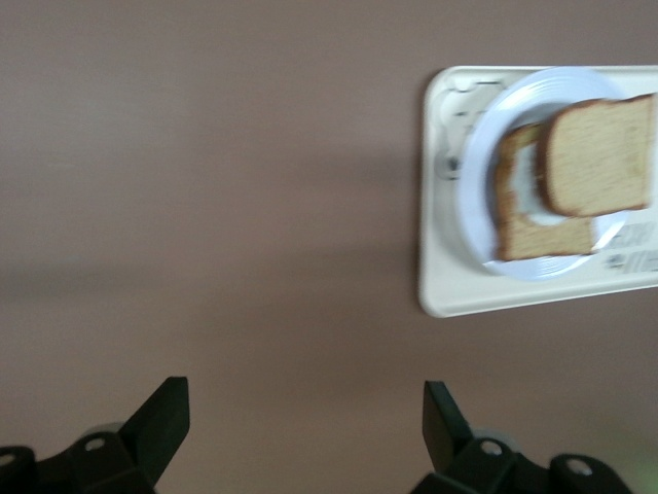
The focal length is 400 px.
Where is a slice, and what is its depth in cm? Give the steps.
Position in the image: (594, 154)
Edges: (594, 100), (599, 214)
Span in the image = √((599 − 594)² + (214 − 100)²) = 114 px
True span ≈ 11.1 cm
Distance = focal length × true span ÷ span in the image = 400 × 11.1 ÷ 114 = 38.9 cm
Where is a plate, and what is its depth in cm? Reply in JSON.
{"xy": [542, 93], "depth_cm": 41.8}
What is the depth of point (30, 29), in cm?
31.5
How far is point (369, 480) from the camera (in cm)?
51.2
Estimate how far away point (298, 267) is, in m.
0.417
